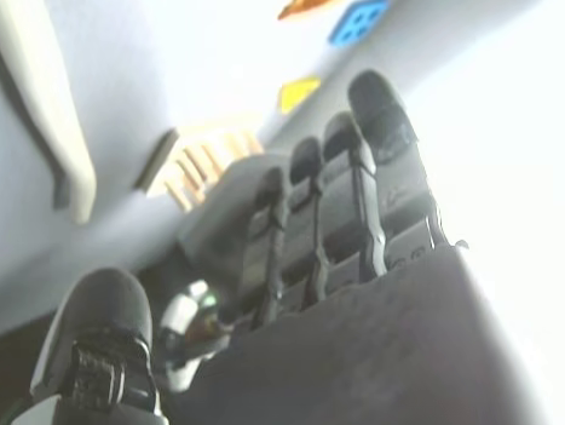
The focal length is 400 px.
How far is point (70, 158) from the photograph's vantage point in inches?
11.07

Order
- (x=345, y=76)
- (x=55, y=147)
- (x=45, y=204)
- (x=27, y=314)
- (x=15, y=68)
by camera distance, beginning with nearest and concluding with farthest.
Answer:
1. (x=15, y=68)
2. (x=55, y=147)
3. (x=45, y=204)
4. (x=345, y=76)
5. (x=27, y=314)

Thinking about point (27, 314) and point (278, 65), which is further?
point (27, 314)

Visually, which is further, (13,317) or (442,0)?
(13,317)

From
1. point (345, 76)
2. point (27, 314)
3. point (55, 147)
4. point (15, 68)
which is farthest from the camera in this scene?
point (27, 314)

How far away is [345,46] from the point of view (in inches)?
17.17

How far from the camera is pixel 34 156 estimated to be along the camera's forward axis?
28.7cm

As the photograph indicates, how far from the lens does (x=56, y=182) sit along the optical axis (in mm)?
334

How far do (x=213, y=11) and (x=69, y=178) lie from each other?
168mm

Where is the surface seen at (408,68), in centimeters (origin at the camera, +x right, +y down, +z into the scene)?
(13.5, -15.5, 44.7)

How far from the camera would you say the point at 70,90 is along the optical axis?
24.7 cm

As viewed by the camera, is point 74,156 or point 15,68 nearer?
point 15,68

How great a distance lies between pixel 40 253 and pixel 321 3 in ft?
1.29

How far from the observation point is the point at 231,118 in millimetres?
426

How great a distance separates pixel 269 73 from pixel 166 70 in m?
0.13

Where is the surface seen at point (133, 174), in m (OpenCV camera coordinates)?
(-0.154, -0.039, 0.411)

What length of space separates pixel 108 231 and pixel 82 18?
35.7 centimetres

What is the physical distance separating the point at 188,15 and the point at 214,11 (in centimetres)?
2.0

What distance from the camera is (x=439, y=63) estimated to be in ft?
1.41

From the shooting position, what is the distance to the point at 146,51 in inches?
10.15

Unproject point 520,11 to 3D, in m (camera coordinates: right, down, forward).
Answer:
(0.209, -0.176, 0.367)

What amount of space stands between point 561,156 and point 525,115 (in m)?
0.06

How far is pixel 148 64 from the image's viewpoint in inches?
10.64
